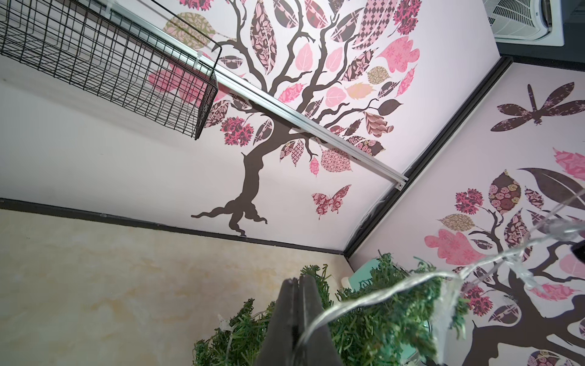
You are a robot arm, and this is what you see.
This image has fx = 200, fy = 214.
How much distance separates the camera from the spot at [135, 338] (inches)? 14.0 inches
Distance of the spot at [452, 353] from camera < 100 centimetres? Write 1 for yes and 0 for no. 1
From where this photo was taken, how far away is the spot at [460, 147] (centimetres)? 78.4 centimetres
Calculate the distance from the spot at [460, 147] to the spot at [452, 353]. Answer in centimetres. 66.1 centimetres
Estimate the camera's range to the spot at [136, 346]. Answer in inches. 13.7 inches
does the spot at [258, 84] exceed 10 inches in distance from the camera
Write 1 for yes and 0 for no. 1
